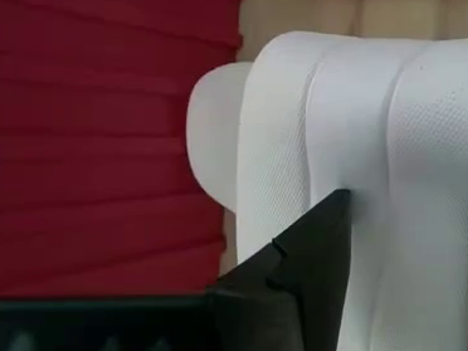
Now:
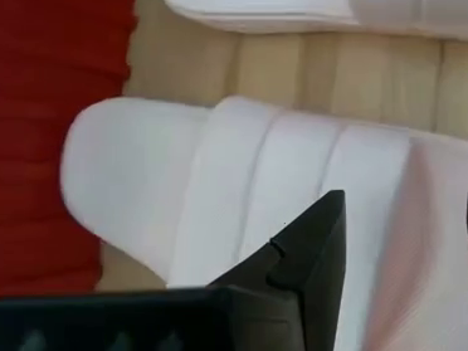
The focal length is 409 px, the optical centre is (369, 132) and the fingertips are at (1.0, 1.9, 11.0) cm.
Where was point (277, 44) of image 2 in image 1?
out of view
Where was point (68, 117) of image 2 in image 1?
[187, 89]
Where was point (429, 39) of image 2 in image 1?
out of view
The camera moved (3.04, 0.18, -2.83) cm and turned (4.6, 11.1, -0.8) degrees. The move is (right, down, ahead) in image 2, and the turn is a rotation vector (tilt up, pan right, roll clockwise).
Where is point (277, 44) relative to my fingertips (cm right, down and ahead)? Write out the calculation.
Match in image 1: out of view, so can't triangulate
Depth ≈ 21.0 cm
Right of the camera = (x - centre x) * depth / focal length = (277 - 369) * 21.0 / 409 = -4.7 cm
Down from the camera = (y - centre y) * depth / focal length = (44 - 132) * 21.0 / 409 = -4.5 cm
From the fingertips = (right, down, depth) - fingertips = (-4.7, -4.5, 21.0) - (1.0, 1.9, 11.0) = (-5.7, -6.4, 10.0) cm
Would closing now pinch that exact spot? no
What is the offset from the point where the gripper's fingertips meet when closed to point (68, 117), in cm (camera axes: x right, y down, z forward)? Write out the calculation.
Match in image 1: (187, 89)
Lens distortion: small, but the parallax is too slight for a reliable depth
Depth ≈ 21.9 cm
Right of the camera ≈ -16.3 cm
Down from the camera ≈ -0.8 cm
From the fingertips = (right, down, depth) - fingertips = (-16.3, -0.8, 21.9) - (1.0, 1.9, 11.0) = (-17.3, -2.7, 10.9) cm
Would closing now pinch that exact spot? no
